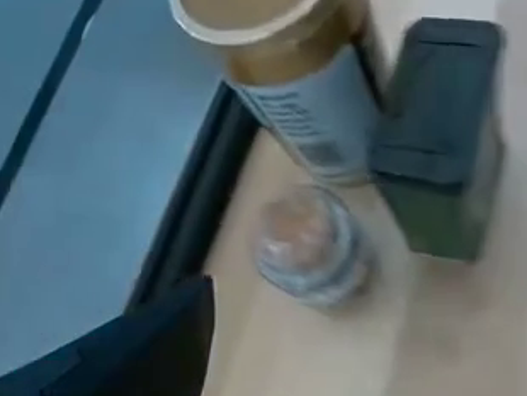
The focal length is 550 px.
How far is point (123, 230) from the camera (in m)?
1.321
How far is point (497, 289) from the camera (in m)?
0.218
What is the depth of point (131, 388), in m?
0.072
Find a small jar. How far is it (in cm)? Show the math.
Position in the image: (315, 254)
Endpoints: (275, 201), (344, 297)
Size in the image = sqrt((344 - 275)**2 + (297 - 201)**2) = 118 px
True size ~ 4.4 cm
Distance from the camera = focal length * true size / size in the image = 550 * 4.4 / 118 = 20.5 cm
